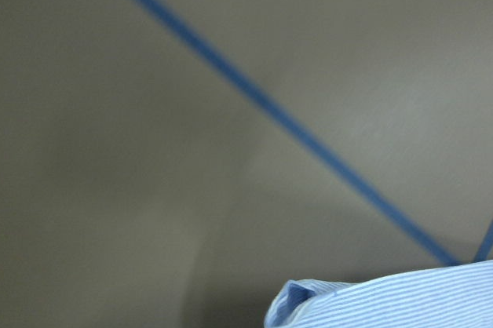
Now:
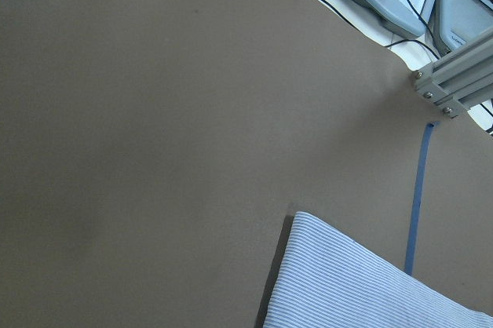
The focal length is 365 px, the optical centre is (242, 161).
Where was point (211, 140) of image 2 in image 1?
out of view
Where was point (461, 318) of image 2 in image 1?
out of view
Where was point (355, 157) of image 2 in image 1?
out of view
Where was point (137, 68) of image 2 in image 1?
out of view
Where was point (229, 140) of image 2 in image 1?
out of view
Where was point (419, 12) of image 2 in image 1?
out of view
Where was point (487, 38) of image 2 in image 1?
out of view
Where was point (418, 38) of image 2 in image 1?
out of view
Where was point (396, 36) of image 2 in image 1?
out of view
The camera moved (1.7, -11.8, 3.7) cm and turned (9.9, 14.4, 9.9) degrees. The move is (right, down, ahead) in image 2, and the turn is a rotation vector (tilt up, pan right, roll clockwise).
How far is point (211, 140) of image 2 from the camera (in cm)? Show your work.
Match in image 1: out of view, so can't triangulate
Depth ~ 28.5 cm
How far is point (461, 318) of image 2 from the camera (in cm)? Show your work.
Match in image 1: out of view, so can't triangulate
Depth ~ 33.8 cm
